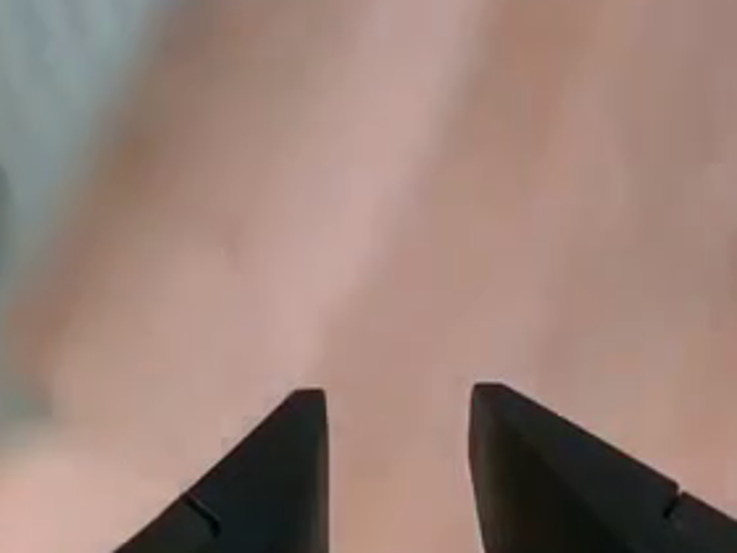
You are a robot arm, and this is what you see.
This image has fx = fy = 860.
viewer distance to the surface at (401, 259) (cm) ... 36.3
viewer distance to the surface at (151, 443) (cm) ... 33.8
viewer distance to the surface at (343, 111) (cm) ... 36.9
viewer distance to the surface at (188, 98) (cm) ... 36.1
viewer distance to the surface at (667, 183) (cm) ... 38.4
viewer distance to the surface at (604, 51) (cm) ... 39.0
